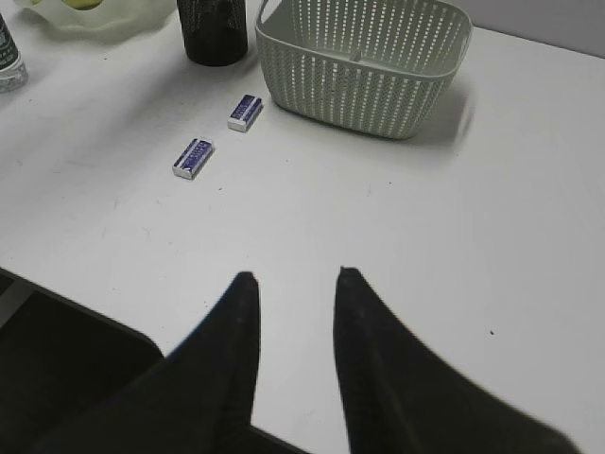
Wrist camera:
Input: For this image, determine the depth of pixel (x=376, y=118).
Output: 46.4 cm.
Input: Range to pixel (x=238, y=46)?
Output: 56.0 cm.
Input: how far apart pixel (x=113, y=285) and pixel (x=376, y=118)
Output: 28.5 cm.
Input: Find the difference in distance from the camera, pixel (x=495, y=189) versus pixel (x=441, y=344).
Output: 9.8 cm.
